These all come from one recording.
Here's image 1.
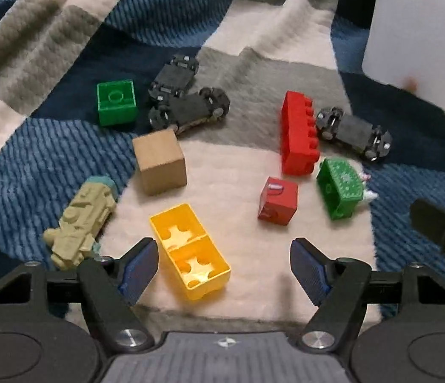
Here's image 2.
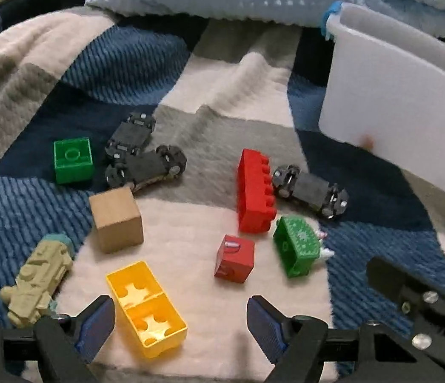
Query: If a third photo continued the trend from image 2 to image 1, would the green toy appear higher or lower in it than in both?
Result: higher
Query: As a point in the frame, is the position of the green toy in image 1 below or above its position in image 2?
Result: above
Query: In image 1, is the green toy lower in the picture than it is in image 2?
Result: no
